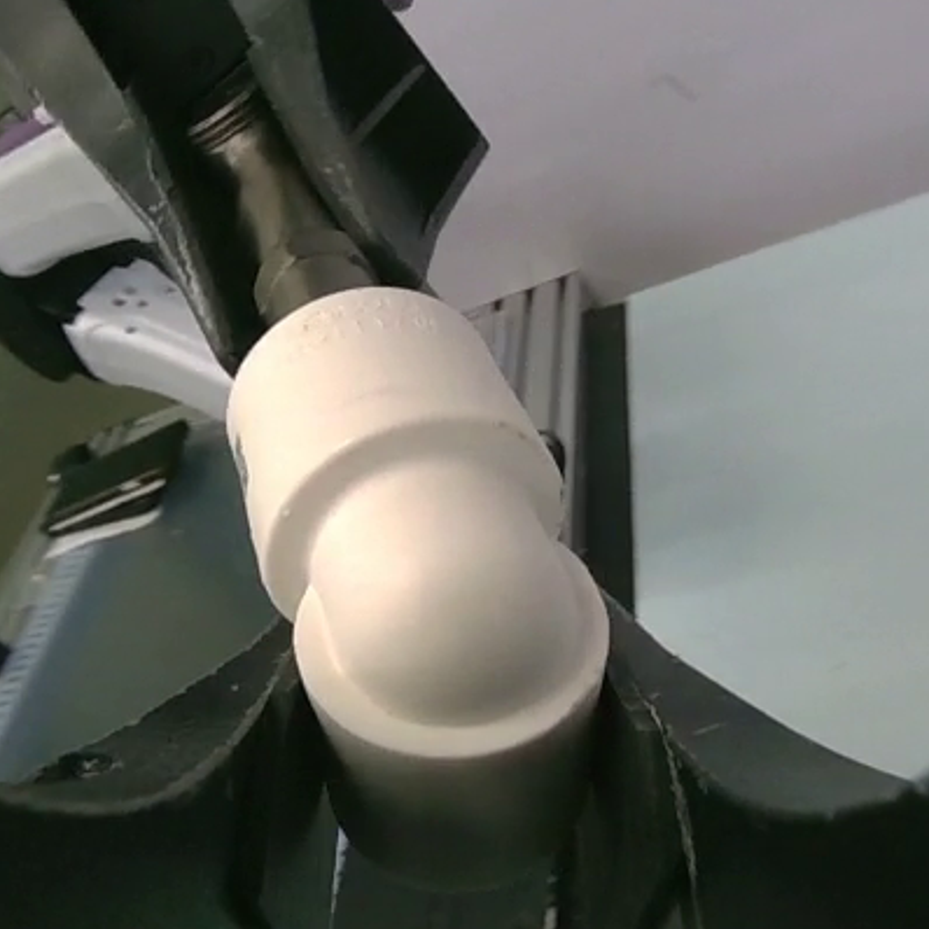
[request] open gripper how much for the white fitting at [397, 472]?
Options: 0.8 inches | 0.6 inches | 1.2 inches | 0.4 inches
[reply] 1.2 inches
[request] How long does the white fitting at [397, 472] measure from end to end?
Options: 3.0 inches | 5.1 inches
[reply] 3.0 inches
